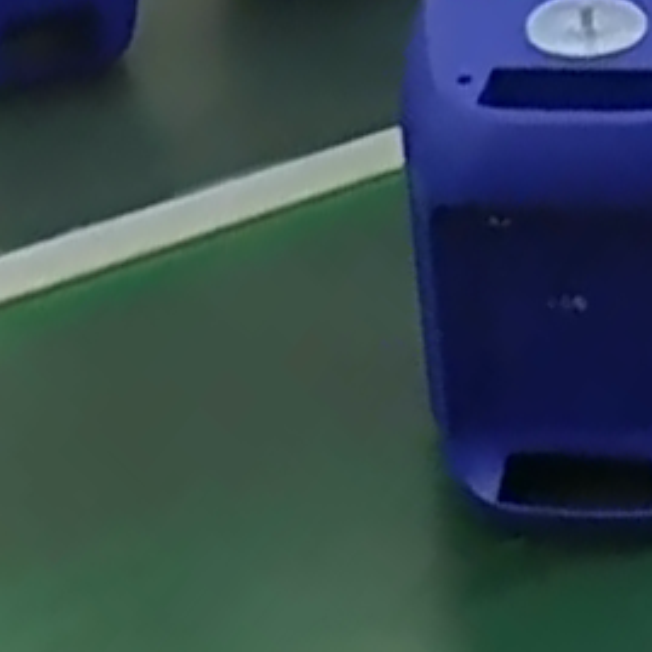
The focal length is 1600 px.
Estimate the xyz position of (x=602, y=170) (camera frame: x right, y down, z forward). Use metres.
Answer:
(0.118, -0.066, 0.679)

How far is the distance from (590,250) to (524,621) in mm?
224

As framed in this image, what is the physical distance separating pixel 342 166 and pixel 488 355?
0.231 meters

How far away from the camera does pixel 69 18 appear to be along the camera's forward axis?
1.280m

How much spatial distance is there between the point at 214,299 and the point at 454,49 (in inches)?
9.38

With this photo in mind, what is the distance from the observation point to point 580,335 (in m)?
0.746

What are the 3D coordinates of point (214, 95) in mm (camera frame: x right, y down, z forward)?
(-102, -212, 1511)

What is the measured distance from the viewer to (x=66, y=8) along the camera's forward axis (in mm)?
1281

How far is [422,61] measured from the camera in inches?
28.74

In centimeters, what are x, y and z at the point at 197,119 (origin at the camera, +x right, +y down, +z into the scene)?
(-11.8, -19.1, 151.9)

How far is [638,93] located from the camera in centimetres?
67.1

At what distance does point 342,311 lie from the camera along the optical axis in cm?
87.7

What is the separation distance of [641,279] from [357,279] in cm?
18.6

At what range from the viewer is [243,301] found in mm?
888

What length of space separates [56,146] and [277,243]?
1.355 ft

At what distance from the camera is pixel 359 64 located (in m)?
1.604

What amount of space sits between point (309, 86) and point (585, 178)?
3.242ft

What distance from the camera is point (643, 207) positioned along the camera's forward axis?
0.694 metres
